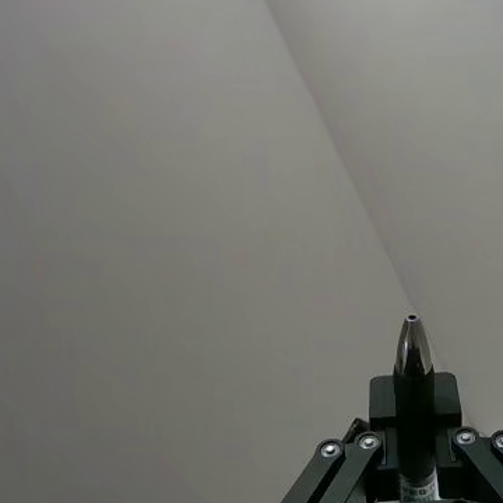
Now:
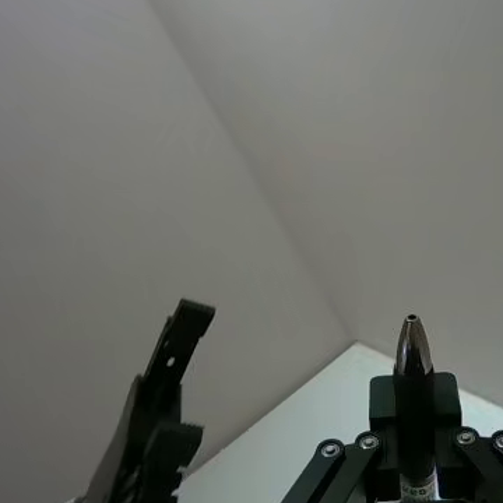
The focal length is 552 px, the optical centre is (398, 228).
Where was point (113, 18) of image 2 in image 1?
[259, 72]
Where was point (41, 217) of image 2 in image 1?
[168, 267]
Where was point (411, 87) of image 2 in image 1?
out of view
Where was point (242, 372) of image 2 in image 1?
hidden
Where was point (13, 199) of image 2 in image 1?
[144, 246]
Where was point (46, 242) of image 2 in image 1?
[170, 293]
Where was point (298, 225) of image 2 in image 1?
[426, 295]
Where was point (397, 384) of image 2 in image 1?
on the gripper
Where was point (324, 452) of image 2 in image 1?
on the gripper
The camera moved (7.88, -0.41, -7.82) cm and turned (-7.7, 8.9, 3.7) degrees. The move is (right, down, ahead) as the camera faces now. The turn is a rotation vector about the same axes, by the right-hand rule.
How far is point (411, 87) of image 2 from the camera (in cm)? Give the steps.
In image 1: out of view, so can't triangulate
Depth ≈ 43.7 cm
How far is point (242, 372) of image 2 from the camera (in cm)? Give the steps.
In image 1: hidden, so can't triangulate
Depth ≈ 90.8 cm
